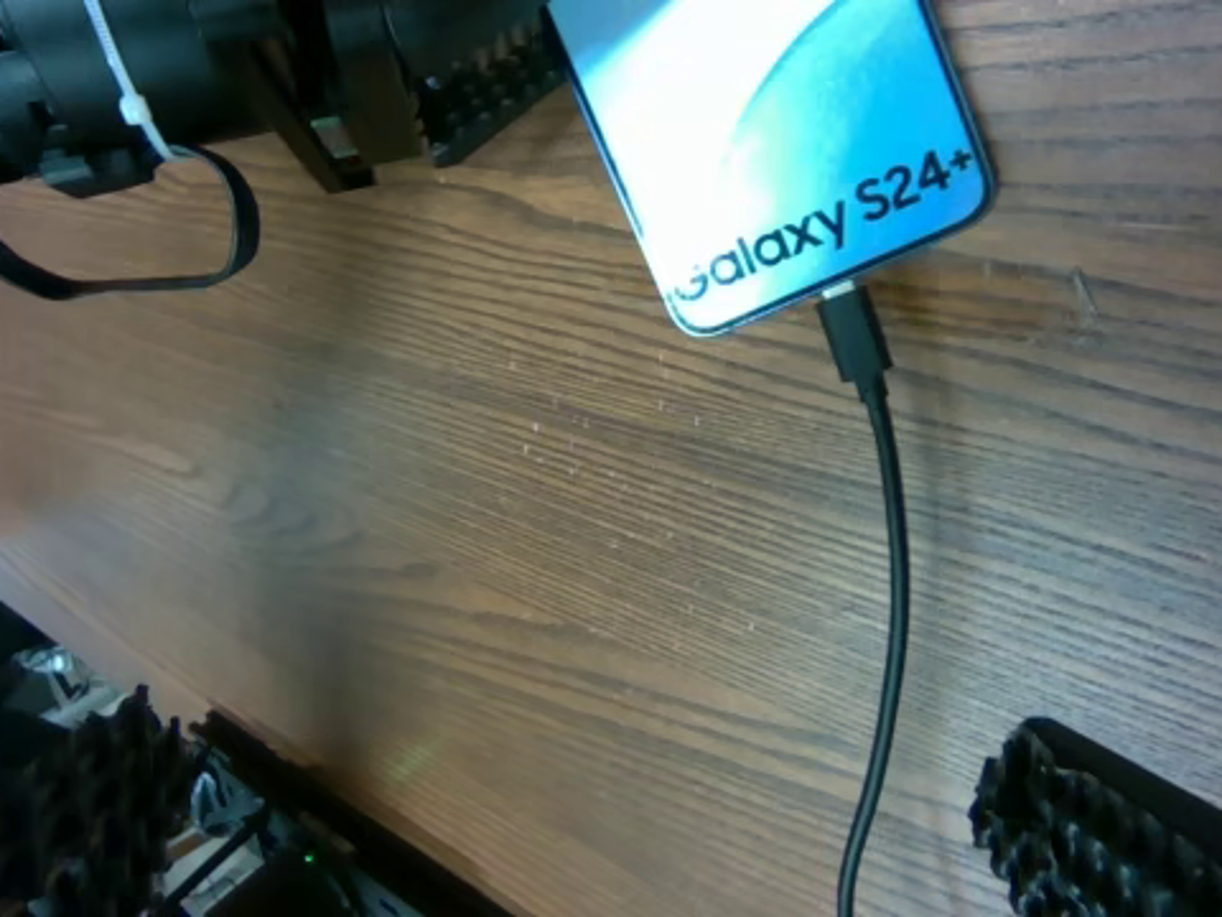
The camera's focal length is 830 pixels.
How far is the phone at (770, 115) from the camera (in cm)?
17.9
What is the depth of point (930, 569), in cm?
22.3
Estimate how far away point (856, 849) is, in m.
0.262
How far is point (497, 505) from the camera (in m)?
0.315
